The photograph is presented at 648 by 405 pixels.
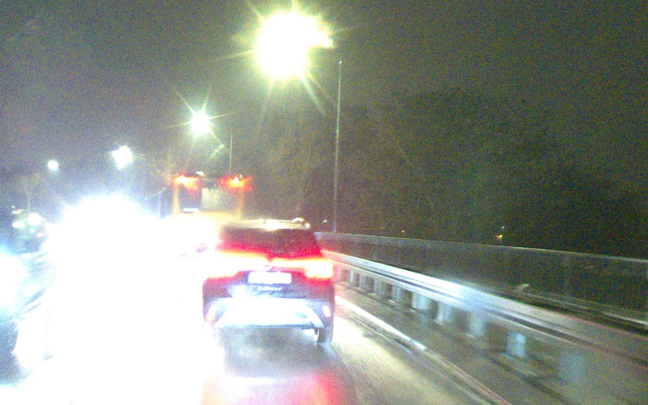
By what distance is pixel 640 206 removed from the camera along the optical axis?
47.7m

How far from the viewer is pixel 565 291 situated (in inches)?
501

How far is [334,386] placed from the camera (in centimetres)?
811

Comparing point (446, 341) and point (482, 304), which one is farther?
point (446, 341)

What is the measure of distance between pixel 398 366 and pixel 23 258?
484 centimetres

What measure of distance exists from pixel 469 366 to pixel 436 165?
25.7m

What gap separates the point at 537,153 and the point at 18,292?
30.0 metres

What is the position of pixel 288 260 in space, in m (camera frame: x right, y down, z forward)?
(-0.40, 0.64, 8.25)

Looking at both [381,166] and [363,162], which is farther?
[381,166]

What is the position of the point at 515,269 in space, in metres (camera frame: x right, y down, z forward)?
(3.91, 1.32, 14.86)

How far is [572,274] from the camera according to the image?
12619mm

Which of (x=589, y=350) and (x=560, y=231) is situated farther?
(x=560, y=231)

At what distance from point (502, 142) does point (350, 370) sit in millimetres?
28367

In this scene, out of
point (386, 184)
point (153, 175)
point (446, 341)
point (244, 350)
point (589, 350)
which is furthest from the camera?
point (153, 175)

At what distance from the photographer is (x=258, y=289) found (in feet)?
26.8

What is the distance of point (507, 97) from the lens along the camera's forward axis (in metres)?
34.2

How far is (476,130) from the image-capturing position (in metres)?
34.1

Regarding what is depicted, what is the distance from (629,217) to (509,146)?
1037cm

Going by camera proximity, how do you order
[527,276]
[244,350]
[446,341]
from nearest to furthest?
[244,350]
[446,341]
[527,276]

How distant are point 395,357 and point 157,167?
171 feet

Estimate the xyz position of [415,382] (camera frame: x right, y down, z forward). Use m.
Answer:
(0.88, 1.64, 6.91)

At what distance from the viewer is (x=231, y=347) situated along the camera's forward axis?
8.31 m

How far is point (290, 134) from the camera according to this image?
1517 inches
